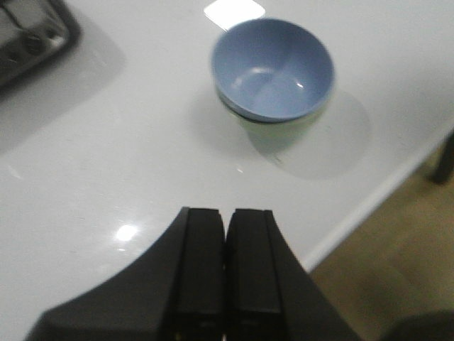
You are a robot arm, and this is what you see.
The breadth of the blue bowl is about 0.13 m.
